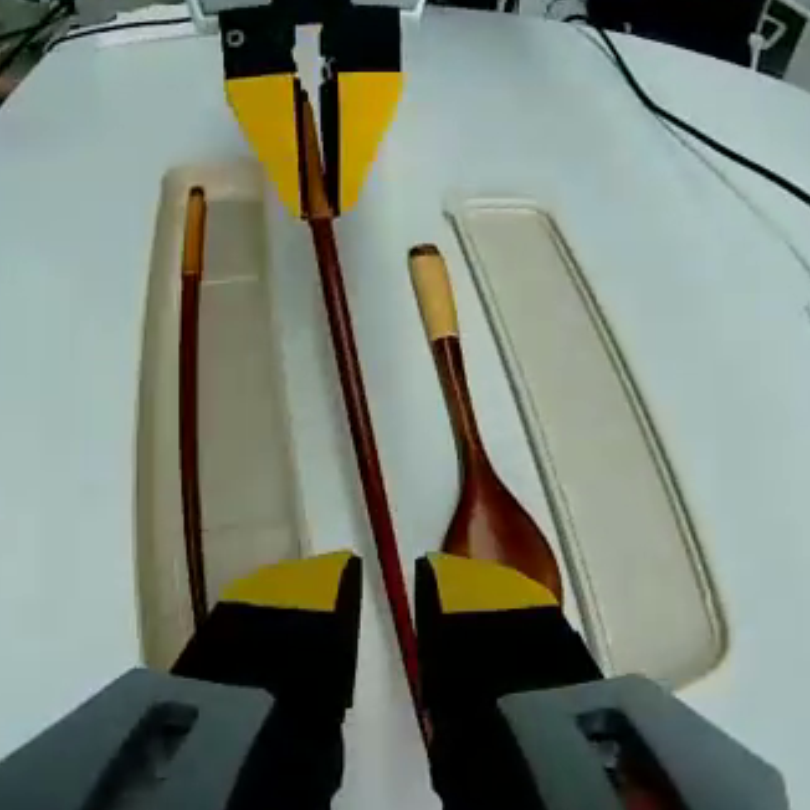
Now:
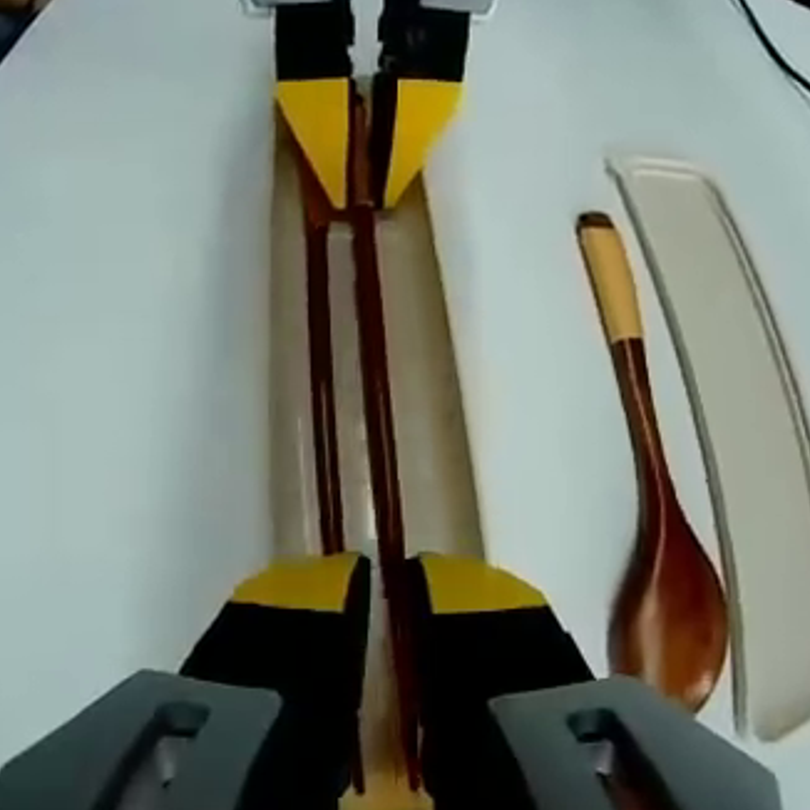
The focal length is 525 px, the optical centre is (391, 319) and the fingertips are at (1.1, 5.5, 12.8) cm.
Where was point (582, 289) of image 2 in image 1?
[412, 303]
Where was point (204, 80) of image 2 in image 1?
[136, 158]
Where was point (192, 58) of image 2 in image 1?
[127, 140]
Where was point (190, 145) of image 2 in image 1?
[123, 208]
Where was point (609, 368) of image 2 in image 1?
[432, 362]
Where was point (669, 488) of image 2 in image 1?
[484, 457]
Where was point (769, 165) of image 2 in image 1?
[615, 193]
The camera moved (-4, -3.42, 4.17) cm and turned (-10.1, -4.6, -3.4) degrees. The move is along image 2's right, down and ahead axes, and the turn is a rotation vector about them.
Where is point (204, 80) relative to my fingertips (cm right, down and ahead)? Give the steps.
In image 1: (136, 158)
Lens distortion: too large to triangulate
Depth ≈ 21.9 cm
Right of the camera ≈ -8.8 cm
Down from the camera ≈ -11.3 cm
From the fingertips = (right, down, depth) − fingertips = (-8.8, -11.3, 21.9) − (1.1, 5.5, 12.8) = (-9.9, -16.8, 9.1) cm
Between the fingers? no
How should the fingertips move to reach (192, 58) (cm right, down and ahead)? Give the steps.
In image 1: (127, 140)
Lens distortion: too large to triangulate
Depth ≈ 22.8 cm
Right of the camera ≈ -10.1 cm
Down from the camera ≈ -13.2 cm
From the fingertips = (right, down, depth) − fingertips = (-10.1, -13.2, 22.8) − (1.1, 5.5, 12.8) = (-11.2, -18.7, 10.0) cm
Between the fingers? no
